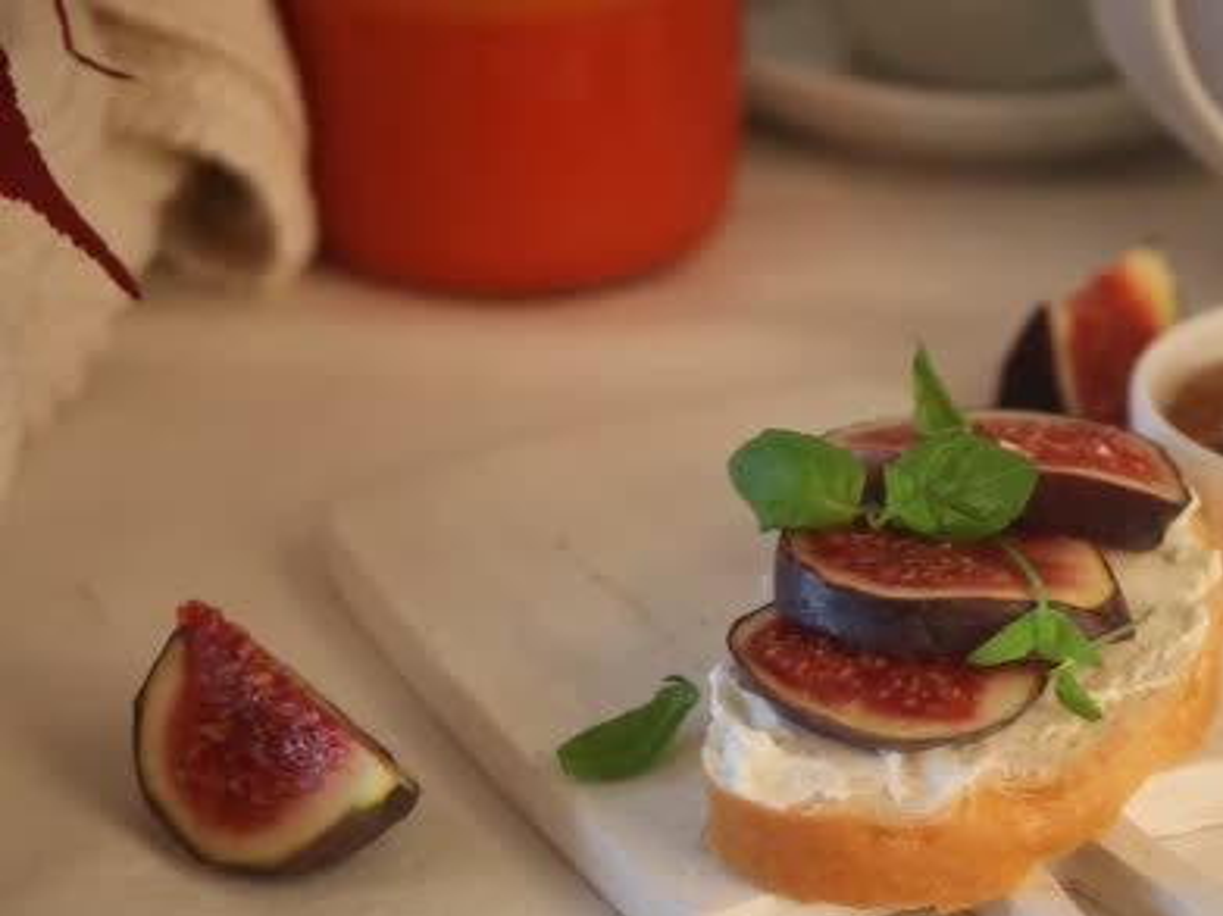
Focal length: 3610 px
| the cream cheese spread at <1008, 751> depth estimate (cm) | 51.0 |
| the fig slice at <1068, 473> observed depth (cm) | 54.2 |
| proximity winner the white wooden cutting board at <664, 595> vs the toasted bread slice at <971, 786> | toasted bread slice |
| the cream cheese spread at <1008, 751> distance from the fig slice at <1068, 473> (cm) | 5.2 |
